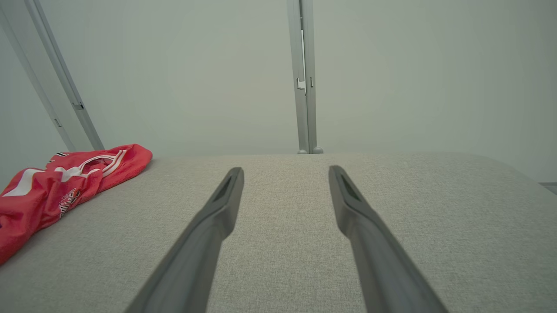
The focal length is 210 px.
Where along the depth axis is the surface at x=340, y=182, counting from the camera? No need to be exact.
9 cm
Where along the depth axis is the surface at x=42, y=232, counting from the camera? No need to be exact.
33 cm
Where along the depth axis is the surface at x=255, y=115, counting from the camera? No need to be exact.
77 cm
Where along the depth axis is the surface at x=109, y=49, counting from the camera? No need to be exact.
76 cm
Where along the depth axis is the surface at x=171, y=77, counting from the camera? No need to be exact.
76 cm
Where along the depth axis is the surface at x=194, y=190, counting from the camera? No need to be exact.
38 cm
